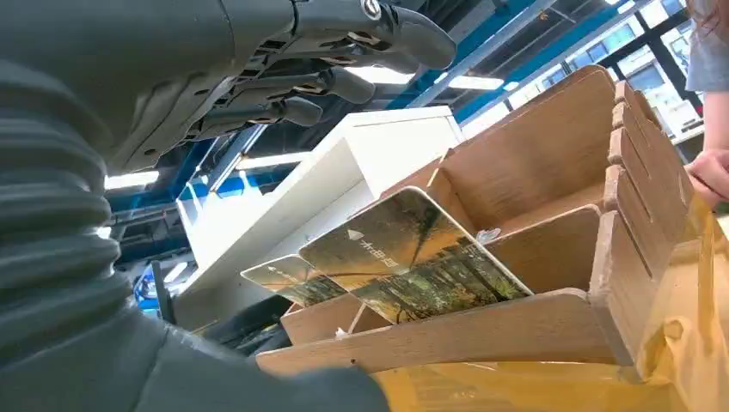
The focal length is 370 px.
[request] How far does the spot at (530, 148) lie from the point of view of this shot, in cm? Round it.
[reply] 20
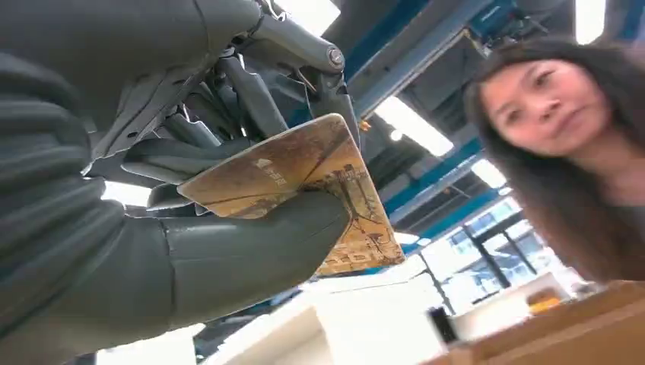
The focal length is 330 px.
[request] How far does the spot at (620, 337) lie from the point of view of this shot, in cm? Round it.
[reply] 14
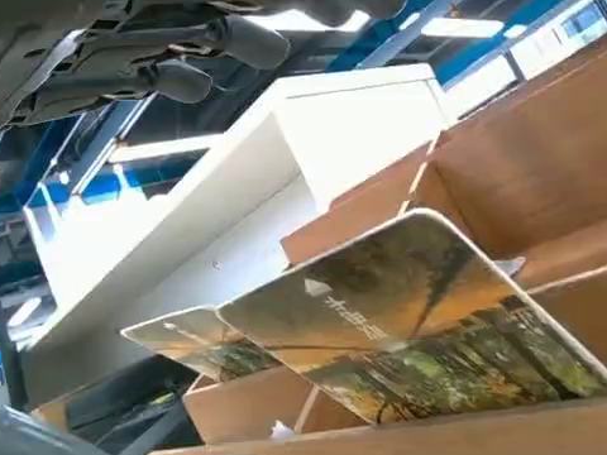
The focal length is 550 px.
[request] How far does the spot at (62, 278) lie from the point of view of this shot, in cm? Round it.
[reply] 374
